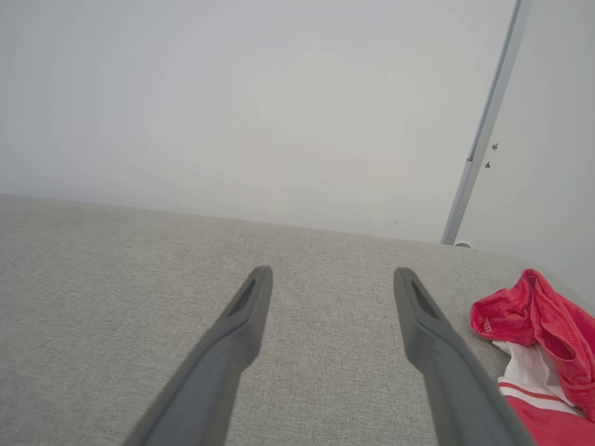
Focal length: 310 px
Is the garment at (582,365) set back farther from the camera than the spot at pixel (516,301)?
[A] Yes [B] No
B
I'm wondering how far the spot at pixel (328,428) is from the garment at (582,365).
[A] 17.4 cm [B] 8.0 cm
A
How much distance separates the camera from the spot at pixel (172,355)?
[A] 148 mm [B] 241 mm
B
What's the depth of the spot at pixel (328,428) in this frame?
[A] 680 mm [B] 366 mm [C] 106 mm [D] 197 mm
D
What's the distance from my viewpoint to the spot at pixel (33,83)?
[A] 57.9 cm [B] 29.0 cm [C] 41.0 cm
A
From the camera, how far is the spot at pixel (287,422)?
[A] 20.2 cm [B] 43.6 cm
A
